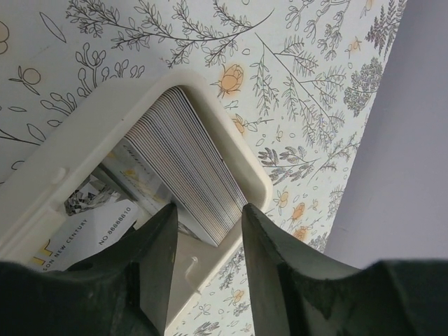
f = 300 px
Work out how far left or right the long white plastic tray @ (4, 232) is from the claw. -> Left by 6.4 cm
